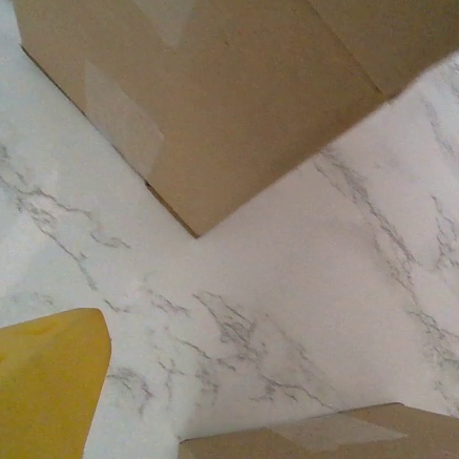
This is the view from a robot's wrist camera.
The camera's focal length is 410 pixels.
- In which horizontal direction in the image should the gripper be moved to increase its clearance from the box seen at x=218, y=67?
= right
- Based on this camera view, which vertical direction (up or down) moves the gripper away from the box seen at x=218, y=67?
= down
